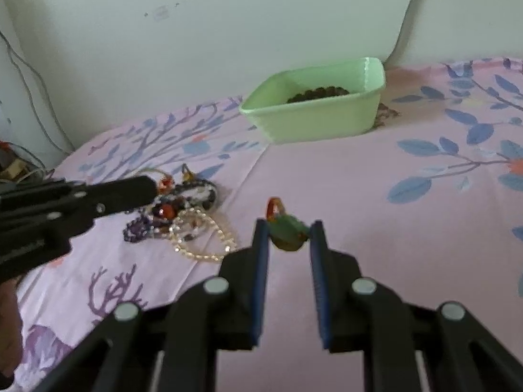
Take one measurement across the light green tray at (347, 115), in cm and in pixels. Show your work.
Actual size ≈ 15.2 cm
Opposite edges: (244, 114), (380, 93)
Size in pixels = √((380 - 244)² + (114 - 93)²) = 138 px
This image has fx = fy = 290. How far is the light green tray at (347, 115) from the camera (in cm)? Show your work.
Depth = focal length · actual size / size in pixels = 290 · 15.2 / 138 = 31.9 cm
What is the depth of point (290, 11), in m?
0.416
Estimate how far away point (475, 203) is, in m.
0.193
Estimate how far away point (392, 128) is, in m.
0.318
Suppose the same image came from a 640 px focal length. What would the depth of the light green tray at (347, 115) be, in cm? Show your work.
Depth = focal length · actual size / size in pixels = 640 · 15.2 / 138 = 70.5 cm
